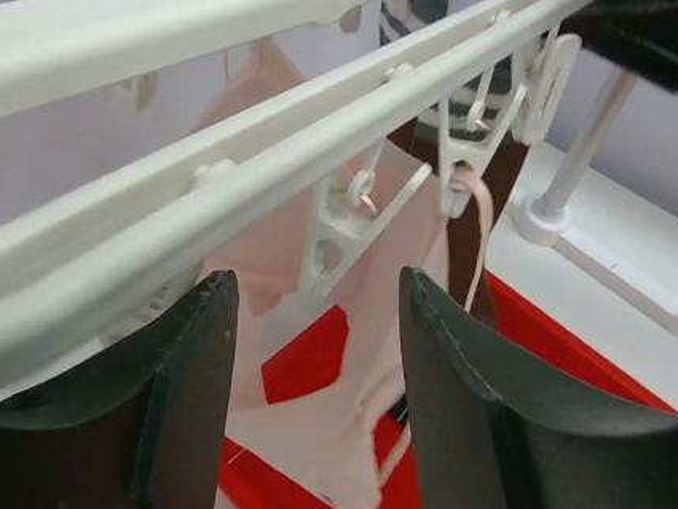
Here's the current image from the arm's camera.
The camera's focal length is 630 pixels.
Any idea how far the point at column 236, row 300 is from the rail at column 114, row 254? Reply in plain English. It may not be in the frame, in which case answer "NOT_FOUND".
My estimate is 0.05 m.

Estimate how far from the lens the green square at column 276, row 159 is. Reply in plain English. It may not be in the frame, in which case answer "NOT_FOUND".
NOT_FOUND

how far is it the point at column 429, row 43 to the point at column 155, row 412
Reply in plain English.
roughly 0.15 m

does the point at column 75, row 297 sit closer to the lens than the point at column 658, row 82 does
Yes

